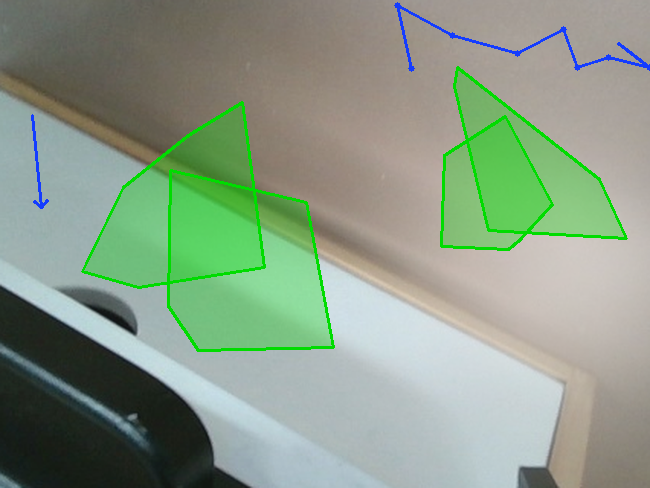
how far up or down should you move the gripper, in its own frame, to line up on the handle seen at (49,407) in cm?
2.9 centimeters up.
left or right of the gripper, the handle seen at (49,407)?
Left.
